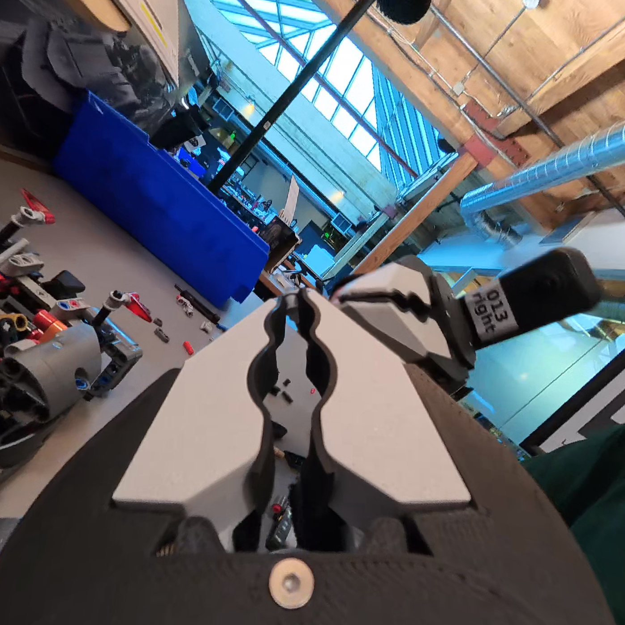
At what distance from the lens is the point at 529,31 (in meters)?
3.262

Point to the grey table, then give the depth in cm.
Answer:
(87, 238), 35.4 cm

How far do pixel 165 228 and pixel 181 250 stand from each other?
3.2 cm

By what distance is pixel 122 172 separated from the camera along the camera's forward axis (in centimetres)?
44.2

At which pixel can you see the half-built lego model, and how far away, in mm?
[2,368], 112 mm

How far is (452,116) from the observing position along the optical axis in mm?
4128

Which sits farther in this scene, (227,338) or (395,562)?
(227,338)

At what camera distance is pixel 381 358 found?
98mm

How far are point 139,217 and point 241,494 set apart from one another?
472 millimetres

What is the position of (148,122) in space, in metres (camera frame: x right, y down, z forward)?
(-0.271, -0.310, 0.595)

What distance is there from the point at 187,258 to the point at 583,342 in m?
4.088

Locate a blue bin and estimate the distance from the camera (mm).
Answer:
(152, 201), 454 mm

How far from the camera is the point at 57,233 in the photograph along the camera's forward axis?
314 mm

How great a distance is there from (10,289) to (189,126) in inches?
97.39

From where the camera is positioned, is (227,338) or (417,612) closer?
(417,612)

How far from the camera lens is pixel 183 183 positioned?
0.448 meters

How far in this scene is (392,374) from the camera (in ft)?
0.303

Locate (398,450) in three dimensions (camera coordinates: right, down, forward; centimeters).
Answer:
(1.7, 2.8, 7.2)

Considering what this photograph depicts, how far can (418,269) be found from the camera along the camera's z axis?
25.3 centimetres
